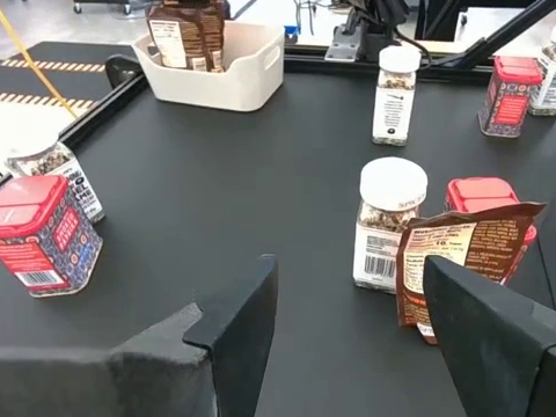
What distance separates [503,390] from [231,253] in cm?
30.1

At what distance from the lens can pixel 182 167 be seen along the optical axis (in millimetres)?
461

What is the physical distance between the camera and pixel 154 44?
578 mm

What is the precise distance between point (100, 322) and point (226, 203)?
0.161 m

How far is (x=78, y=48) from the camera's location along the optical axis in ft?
11.082

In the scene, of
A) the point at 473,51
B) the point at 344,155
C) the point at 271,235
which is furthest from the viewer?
the point at 473,51

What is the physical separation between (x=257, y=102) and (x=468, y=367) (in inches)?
19.84

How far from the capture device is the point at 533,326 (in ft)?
0.197

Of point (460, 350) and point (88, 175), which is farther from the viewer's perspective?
point (88, 175)

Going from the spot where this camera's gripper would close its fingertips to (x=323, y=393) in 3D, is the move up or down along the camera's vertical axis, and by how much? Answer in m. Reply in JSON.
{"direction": "down", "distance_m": 0.106}

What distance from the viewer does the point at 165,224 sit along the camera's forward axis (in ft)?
1.282

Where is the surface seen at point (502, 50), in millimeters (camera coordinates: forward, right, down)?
(604, 382, -270)

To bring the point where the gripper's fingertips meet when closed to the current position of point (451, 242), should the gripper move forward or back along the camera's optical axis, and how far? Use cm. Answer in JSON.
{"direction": "forward", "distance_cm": 11.7}

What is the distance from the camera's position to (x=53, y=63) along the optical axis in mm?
3157

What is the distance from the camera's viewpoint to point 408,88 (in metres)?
0.406

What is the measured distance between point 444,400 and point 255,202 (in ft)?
0.826

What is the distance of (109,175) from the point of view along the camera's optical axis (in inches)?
18.08

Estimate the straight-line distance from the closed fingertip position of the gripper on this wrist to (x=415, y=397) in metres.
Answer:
0.186

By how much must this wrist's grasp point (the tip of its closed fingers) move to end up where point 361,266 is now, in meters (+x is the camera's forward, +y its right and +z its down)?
(0.183, 0.046, 0.026)

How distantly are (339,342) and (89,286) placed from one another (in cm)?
22.1

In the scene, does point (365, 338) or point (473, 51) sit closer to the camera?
point (365, 338)

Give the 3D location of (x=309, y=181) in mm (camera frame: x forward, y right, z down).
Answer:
(422, 37, -30)

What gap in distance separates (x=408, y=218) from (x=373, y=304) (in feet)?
0.292

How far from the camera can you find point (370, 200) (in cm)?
24.7

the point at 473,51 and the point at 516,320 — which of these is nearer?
the point at 516,320

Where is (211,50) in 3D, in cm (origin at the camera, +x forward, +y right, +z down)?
(53.8, -9.2, -22.2)

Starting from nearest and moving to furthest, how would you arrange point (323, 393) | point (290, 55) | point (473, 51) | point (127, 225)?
point (323, 393) → point (127, 225) → point (473, 51) → point (290, 55)
